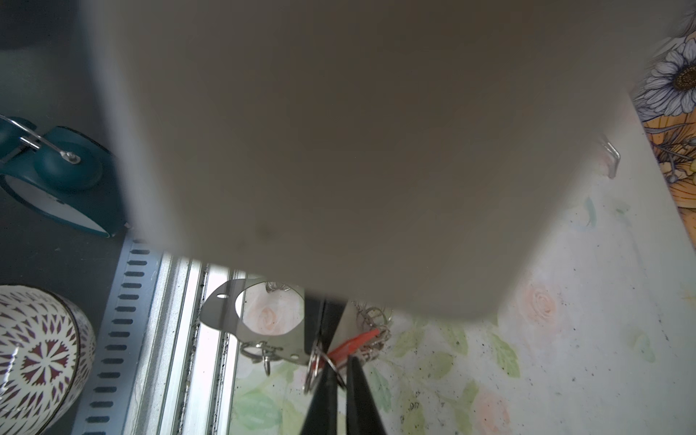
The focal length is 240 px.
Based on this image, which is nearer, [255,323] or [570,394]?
[255,323]

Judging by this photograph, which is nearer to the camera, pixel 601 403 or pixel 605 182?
pixel 601 403

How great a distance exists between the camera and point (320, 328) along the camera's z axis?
0.350 ft

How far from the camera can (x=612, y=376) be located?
315 mm

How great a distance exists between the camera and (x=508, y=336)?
30.5 centimetres

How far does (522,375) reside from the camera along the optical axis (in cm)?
29.4

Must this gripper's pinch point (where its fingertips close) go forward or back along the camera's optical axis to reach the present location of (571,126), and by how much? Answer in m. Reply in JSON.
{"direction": "back", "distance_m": 0.047}

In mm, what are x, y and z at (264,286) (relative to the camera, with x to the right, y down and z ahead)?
(-86, 59, 273)

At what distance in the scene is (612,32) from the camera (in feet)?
0.13

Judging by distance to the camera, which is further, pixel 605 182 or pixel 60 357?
pixel 605 182

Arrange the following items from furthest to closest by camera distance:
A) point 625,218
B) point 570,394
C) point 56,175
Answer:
point 625,218, point 570,394, point 56,175

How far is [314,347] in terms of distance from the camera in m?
0.11

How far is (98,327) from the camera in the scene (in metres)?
0.23

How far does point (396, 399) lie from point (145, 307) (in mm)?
276

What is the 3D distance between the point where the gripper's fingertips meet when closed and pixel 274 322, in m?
0.19

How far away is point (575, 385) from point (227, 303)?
0.43 metres

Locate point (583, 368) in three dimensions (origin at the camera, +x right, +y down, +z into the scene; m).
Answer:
(0.312, 0.165, 0.311)

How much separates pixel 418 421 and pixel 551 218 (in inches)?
13.25

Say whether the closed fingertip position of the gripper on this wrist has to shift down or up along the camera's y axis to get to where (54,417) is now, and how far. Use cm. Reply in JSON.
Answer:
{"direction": "down", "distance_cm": 6.8}

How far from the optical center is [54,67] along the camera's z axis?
29.8cm

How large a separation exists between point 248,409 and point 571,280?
44.4 centimetres

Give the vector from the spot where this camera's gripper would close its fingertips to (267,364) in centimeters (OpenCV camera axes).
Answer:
(-7.4, 7.8, 15.6)

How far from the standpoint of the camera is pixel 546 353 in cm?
30.8

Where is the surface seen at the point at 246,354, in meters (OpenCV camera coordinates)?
(-0.097, 0.119, 0.251)

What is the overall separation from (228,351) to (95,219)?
0.537ft

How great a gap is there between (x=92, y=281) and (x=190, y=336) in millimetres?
111

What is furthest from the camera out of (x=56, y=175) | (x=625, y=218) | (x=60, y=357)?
(x=625, y=218)
